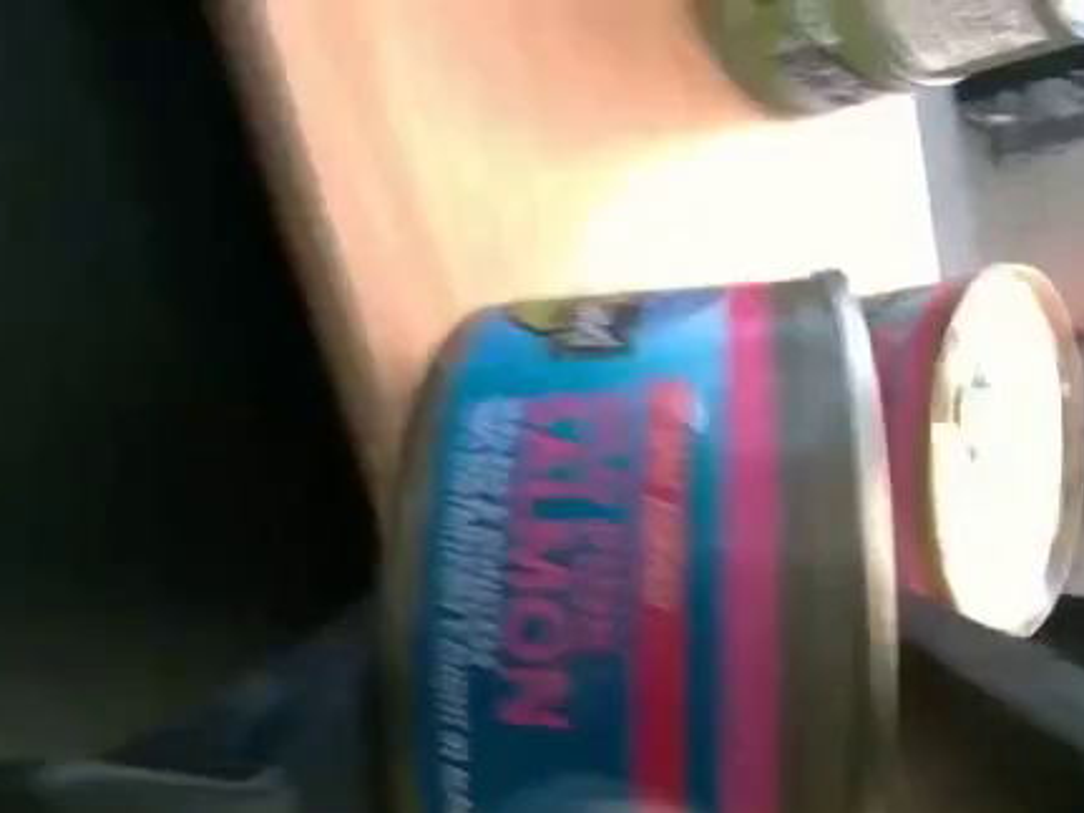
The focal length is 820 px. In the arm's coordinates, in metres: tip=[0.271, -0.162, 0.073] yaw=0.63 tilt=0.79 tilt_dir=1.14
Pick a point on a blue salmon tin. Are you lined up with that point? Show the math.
Blue salmon tin: at (650, 592)
Spot straight below the gripper: (350, 546)
Offset right in the image ~ -0.025 m, ignoring height (the point only appears right of the landing spot because of the viewpoint)
Offset up in the image ~ 0.006 m, ignoring height (the point only appears below the landing spot because of the viewpoint)
Image right, in the arm's axes = (cos(yaw), sin(yaw)) = (cos(0.63), sin(0.63)) = (0.808, 0.589)
Image up, in the arm's axes = (-sin(yaw), cos(yaw)) = (-0.589, 0.808)
Move = offset right * image right + offset up * image up = -0.025 * (0.808, 0.589) + 0.006 * (-0.589, 0.808) = (-0.024, -0.010) m
Target = tip + move = (0.271, -0.162) + (-0.024, -0.010) = (0.247, -0.172) m
Distance to move = sqrt((-0.024)**2 + (-0.010)**2) = 0.026 m
Lined up (within 0.02 m)? 0.026 >= 0.02, so no
